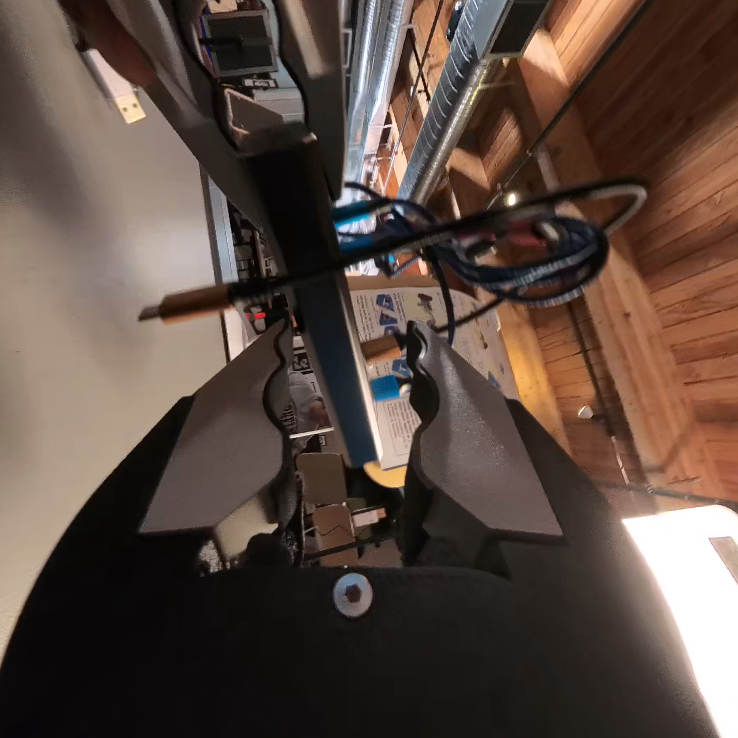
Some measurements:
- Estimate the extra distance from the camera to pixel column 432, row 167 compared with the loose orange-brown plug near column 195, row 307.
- Roughly 353.9 centimeters.
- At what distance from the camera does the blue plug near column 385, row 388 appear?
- Roughly 17.6 centimeters from the viewpoint.
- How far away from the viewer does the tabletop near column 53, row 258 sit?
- It's roughly 11.5 centimeters from the lens.
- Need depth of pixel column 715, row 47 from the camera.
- Somewhere near 190.9 centimeters.
